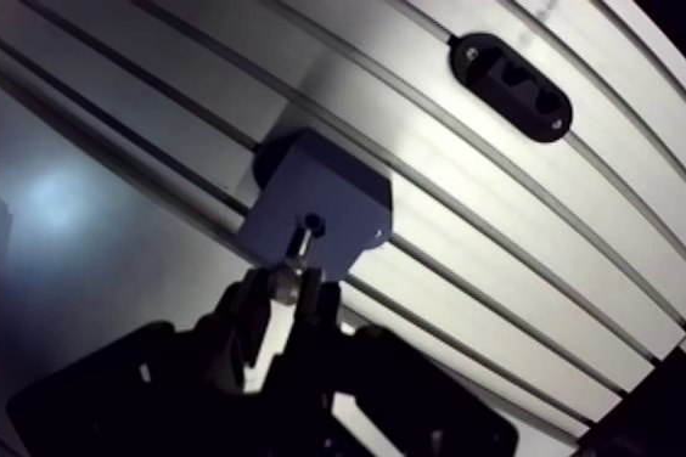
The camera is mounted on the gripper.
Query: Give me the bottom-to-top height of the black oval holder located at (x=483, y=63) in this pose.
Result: 3.8 centimeters
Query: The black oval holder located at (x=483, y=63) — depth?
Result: 30.2 centimeters
